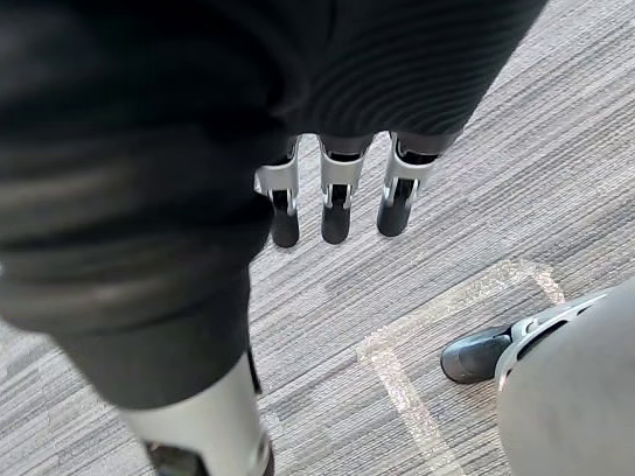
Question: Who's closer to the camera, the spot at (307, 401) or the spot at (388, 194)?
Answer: spot at (388, 194)

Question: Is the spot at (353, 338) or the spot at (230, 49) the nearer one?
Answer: spot at (230, 49)

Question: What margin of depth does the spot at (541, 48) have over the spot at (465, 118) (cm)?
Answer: 52.2

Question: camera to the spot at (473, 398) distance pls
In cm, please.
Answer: 51.9

